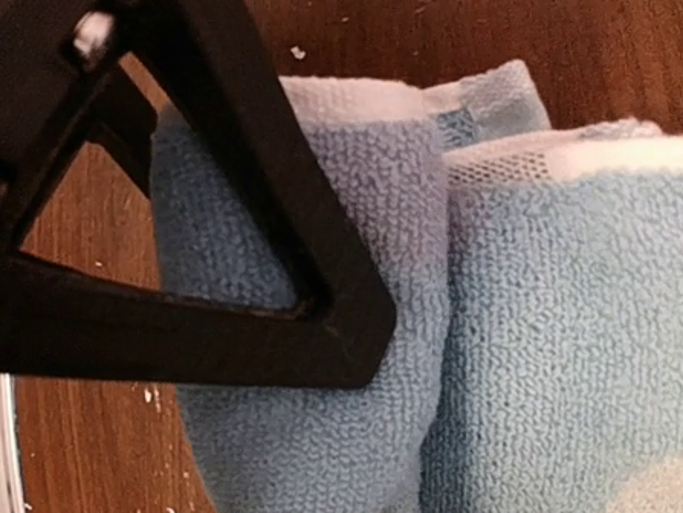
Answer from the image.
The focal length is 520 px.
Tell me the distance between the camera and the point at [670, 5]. 8.2 cm
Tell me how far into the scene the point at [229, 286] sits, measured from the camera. 7.0 cm
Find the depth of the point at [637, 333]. 7.7 cm
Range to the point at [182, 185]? 7.0 cm
